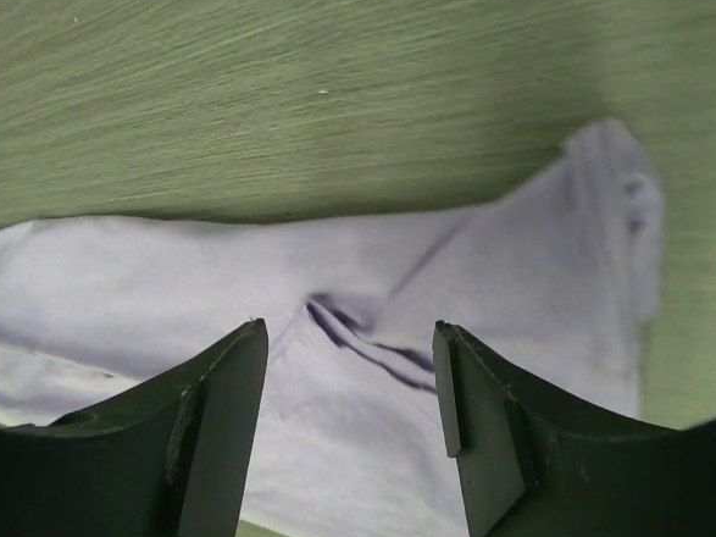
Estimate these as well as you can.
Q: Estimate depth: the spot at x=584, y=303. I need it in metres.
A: 0.183 m
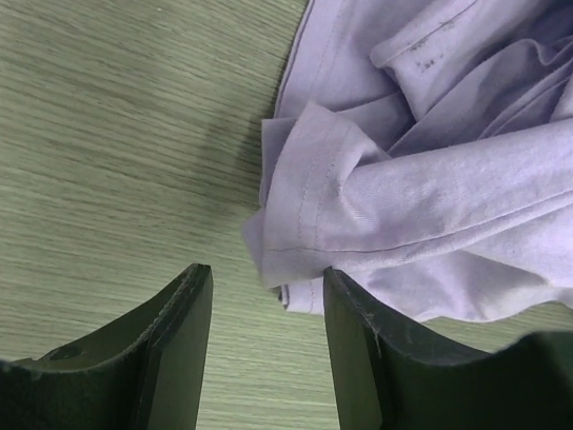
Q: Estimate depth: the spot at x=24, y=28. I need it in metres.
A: 0.154 m
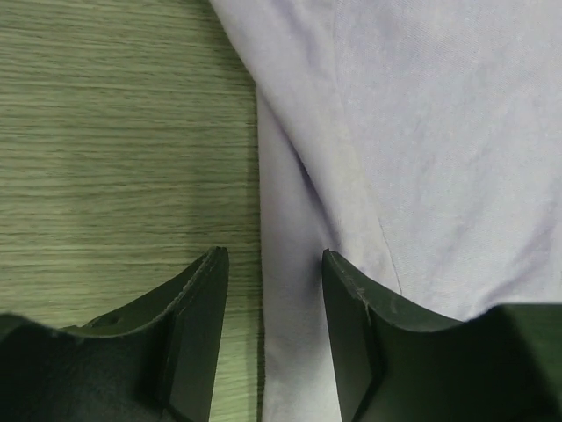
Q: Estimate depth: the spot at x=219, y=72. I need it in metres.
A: 0.147 m
